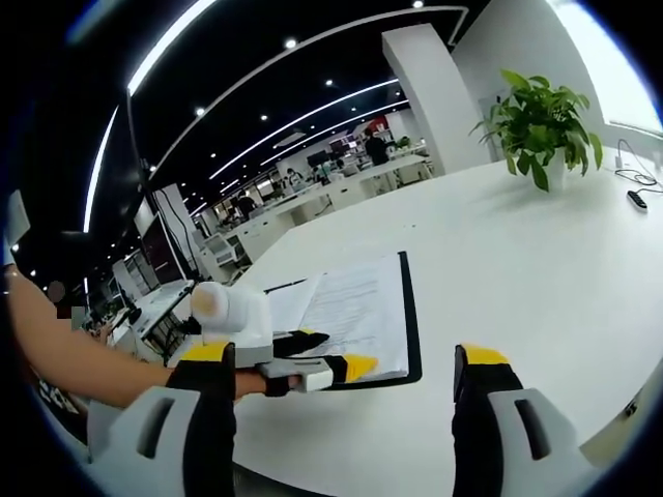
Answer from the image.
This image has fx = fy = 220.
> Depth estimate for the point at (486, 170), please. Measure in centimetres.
Maybe 81.7 cm.
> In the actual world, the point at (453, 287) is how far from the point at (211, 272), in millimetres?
Straight line: 3803 mm.
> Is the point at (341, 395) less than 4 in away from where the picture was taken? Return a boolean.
False
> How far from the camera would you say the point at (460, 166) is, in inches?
I'd estimate 90.8 in.
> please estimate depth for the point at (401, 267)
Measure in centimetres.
Roughly 42.4 cm.
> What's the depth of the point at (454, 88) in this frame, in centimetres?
184.8 cm or so.
